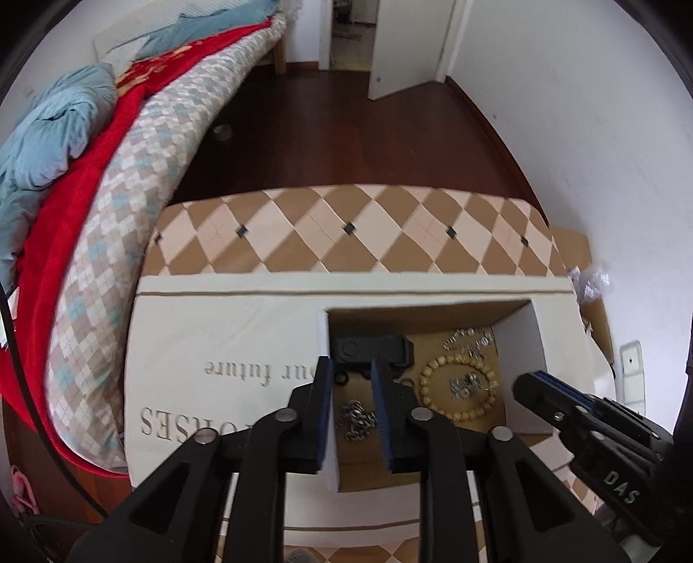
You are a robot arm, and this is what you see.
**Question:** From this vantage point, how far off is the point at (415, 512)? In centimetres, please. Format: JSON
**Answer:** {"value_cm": 18}

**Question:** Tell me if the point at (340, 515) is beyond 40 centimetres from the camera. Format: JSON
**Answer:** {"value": false}

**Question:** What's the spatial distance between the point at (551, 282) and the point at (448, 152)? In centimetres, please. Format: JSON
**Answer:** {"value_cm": 103}

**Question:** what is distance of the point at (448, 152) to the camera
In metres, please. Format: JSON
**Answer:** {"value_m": 1.06}

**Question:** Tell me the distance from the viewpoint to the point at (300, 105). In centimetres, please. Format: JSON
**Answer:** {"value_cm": 116}

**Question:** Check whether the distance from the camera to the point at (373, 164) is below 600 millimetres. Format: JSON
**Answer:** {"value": false}

